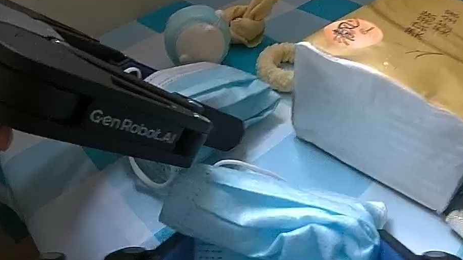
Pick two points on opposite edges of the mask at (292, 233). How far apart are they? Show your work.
Real size ≈ 7.4 cm
Endpoints: (163, 206), (378, 252)
Size in pixels = √((378 - 163)² + (252 - 206)²) = 220 px
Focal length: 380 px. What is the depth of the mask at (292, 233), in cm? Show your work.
Distance from the camera = focal length · real size / size in pixels = 380 · 7.4 / 220 = 12.8 cm
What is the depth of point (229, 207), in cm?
12.4
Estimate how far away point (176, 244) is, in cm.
11.5
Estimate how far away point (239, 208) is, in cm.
12.5
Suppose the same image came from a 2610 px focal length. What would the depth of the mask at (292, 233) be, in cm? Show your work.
Distance from the camera = focal length · real size / size in pixels = 2610 · 7.4 / 220 = 87.8 cm
